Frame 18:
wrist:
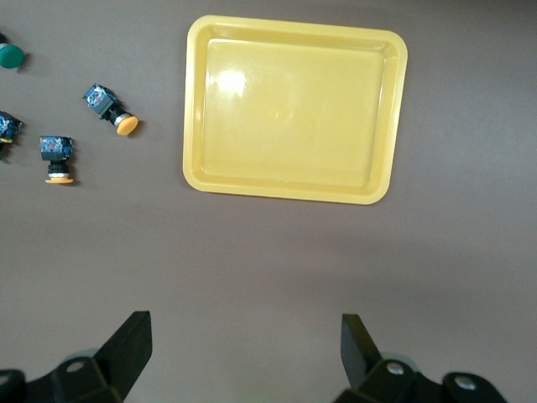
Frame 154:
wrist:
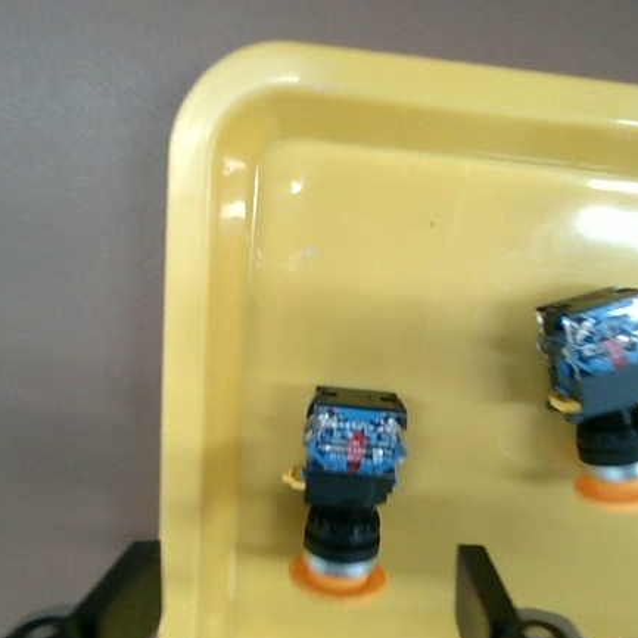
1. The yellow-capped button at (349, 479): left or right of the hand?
Right.
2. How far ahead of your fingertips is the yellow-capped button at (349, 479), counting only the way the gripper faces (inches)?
About 1.8 inches.
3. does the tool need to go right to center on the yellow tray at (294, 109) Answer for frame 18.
Yep.
